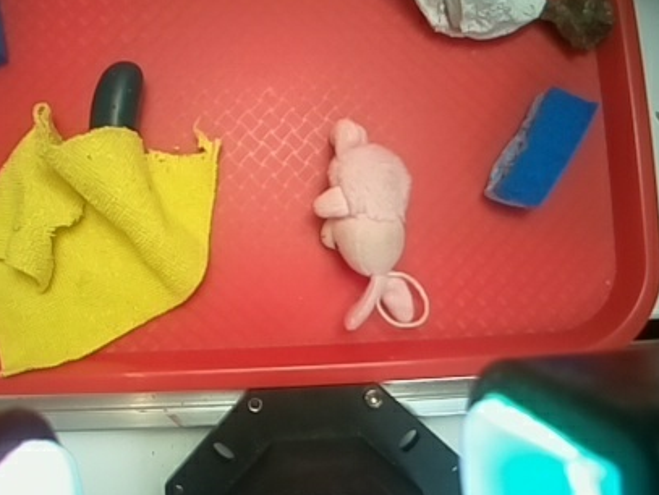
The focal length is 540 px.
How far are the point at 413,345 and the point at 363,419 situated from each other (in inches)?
2.11

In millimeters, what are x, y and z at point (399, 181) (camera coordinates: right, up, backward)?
(39, 37, -303)

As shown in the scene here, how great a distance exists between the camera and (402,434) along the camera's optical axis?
28.4 cm

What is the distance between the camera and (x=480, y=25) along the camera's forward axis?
12.71 inches

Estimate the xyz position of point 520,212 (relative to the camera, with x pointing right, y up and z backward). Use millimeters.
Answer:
(115, 21, -330)

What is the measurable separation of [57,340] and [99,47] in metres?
0.18

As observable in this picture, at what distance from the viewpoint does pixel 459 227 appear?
1.068ft

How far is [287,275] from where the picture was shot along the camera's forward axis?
0.31 meters

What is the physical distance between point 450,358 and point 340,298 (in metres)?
0.07

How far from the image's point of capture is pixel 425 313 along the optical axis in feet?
1.04

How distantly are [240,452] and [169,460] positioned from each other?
0.06 m

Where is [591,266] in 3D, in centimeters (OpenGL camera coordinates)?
(15.9, -1.1, -33.3)

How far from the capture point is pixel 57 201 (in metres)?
0.29

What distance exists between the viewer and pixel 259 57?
32.0 centimetres

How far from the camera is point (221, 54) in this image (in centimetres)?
31.7

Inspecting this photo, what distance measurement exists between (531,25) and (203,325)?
27.4 centimetres

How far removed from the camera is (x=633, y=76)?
0.33m

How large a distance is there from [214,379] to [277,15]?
21.9 centimetres
